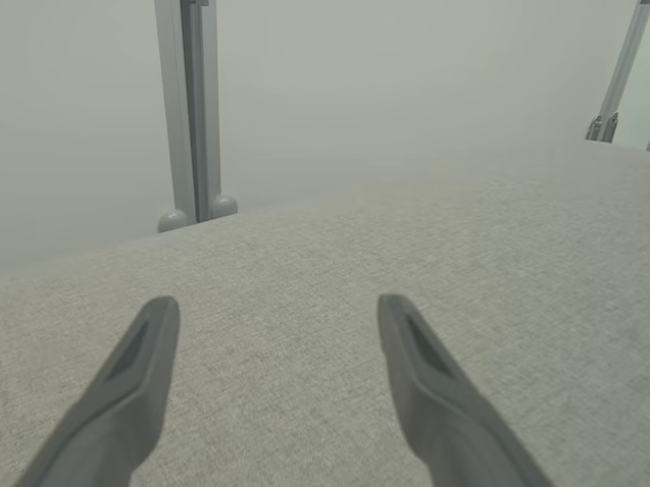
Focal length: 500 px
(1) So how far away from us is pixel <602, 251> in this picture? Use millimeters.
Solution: 312 mm.
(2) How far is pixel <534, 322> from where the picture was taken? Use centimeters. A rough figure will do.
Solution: 24 cm.
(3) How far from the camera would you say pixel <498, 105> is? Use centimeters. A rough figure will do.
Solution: 96 cm.
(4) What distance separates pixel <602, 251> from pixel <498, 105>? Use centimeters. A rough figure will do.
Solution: 72 cm.
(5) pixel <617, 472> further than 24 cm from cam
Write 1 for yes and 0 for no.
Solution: 0
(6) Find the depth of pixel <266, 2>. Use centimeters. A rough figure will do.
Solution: 60 cm.
